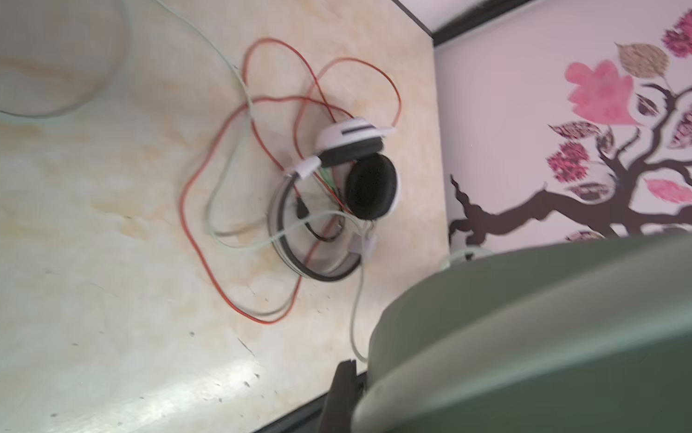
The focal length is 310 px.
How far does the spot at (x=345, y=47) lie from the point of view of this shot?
Estimated at 553 millimeters.

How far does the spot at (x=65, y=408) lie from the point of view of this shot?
Estimated at 269 millimeters.

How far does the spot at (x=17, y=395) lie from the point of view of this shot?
Estimated at 251 millimeters.

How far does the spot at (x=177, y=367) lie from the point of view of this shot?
Estimated at 328 millimeters.

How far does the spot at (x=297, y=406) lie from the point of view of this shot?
Estimated at 425 millimeters.

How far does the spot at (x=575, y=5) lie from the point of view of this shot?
Estimated at 653 millimeters.

